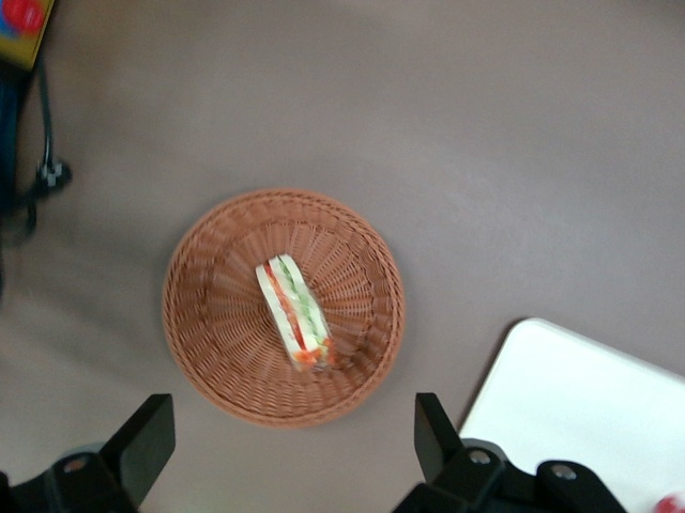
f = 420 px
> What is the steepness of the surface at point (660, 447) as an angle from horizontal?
0 degrees.
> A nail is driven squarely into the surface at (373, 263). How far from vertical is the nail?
60 degrees.
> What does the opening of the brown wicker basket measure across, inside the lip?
0.273 m.
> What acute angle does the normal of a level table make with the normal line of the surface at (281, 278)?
51 degrees.
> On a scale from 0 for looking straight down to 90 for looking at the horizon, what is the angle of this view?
5 degrees.
